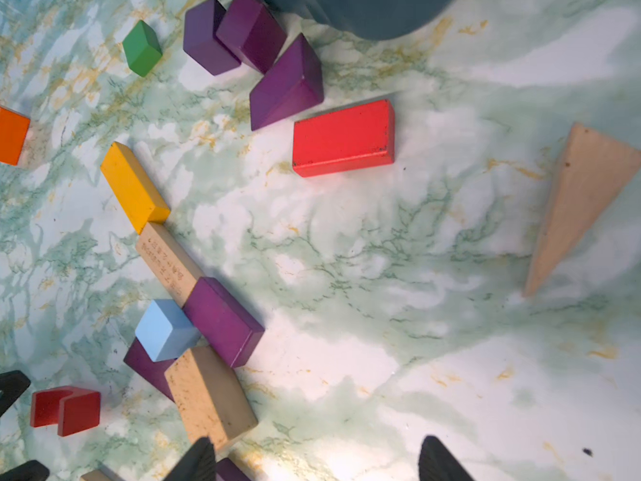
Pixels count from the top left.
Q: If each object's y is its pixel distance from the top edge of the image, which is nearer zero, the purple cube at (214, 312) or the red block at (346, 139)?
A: the red block
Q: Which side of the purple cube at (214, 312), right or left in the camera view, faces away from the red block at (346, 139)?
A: left
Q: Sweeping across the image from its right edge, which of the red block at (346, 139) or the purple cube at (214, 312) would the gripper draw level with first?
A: the red block
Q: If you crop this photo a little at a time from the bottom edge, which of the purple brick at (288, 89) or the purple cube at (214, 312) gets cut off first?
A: the purple cube
